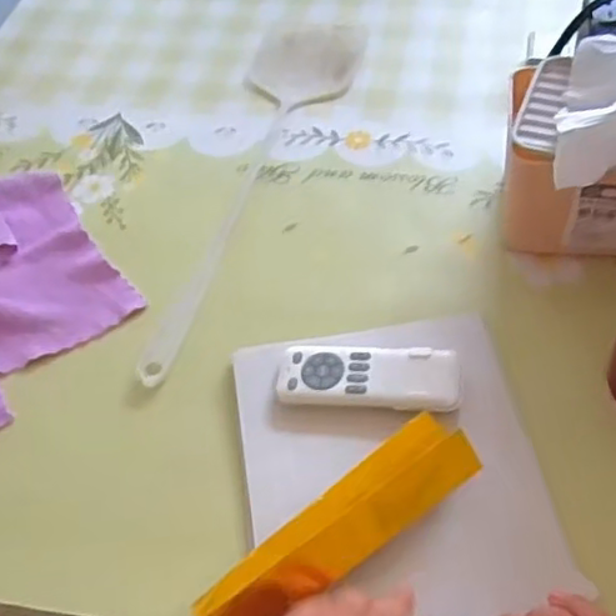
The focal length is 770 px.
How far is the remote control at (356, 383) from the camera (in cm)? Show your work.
Opposite edges: (277, 376), (460, 381)
True size across the line of sight: about 12.8 cm
Apparent size = sqrt((460 - 277)^2 + (381 - 376)^2) = 183 px
Distance = focal length * true size / apparent size = 770 * 12.8 / 183 = 53.9 cm
